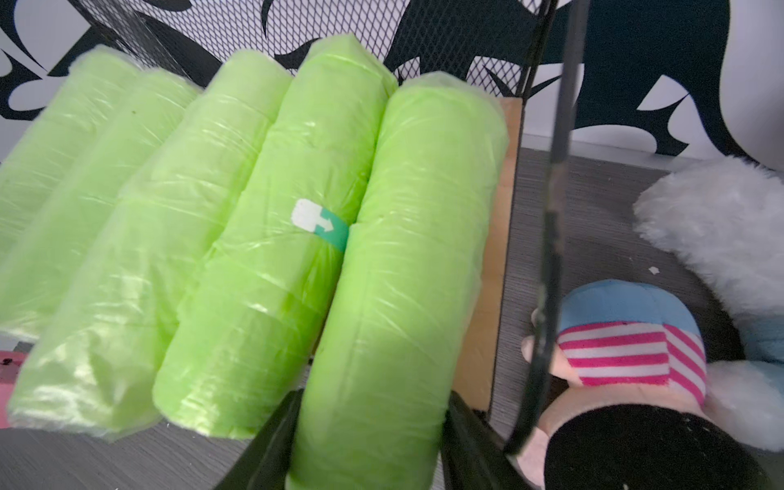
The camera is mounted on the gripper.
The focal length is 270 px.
Input: Assuming the fingertips can cover 100 millimeters in a straight line, is the end green roll @ (x=407, y=263) too far for them to reach? Reply YES or NO.
Output: NO
Input: Moving the end green roll @ (x=407, y=263) toward the small doll @ (x=614, y=352): is that a move to the left or to the right in this view?
Output: right
Input: The small doll @ (x=614, y=352) stays where it is. Does the end green roll @ (x=407, y=263) need to move up or down in the image to get there?
Output: down
Input: Would the fingertips stop short of the small doll @ (x=614, y=352) with the gripper advancing 30 millimeters? Reply YES or NO.
Output: YES
